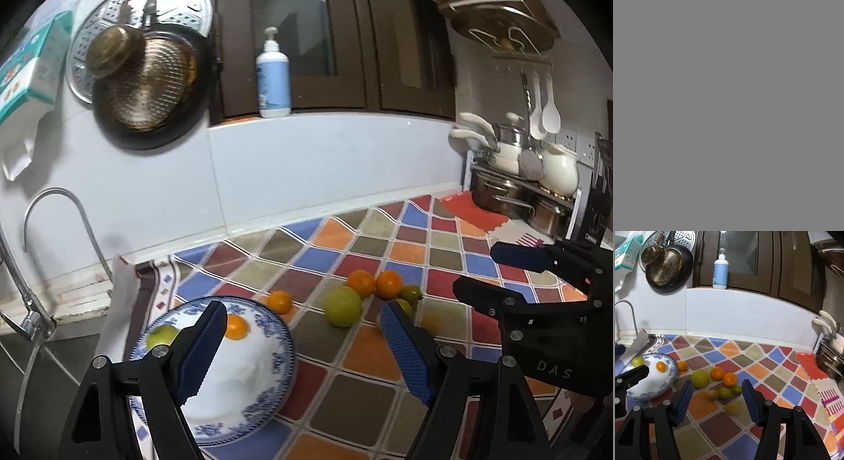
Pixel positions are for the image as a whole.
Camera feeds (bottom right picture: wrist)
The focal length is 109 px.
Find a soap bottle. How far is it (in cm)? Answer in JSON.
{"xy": [720, 273], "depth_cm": 34.7}
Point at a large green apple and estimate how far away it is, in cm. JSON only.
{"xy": [700, 378], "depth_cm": 26.9}
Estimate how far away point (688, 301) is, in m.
0.409
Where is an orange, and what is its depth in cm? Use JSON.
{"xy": [661, 367], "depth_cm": 30.6}
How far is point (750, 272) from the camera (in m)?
0.391
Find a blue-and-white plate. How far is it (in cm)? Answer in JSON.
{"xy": [651, 386], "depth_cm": 25.8}
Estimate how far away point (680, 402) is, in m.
0.077
